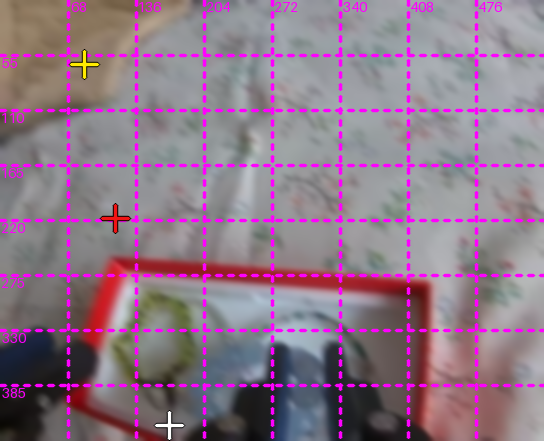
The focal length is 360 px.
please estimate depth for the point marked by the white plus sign About 15 cm.
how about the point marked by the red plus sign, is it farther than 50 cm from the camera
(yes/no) No.
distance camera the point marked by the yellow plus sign About 42 cm.
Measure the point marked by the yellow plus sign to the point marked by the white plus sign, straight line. About 48 cm.
